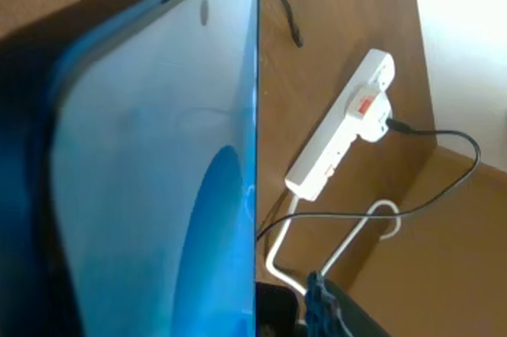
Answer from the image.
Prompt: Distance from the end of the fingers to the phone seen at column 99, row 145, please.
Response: The phone seen at column 99, row 145 is 66 mm away.

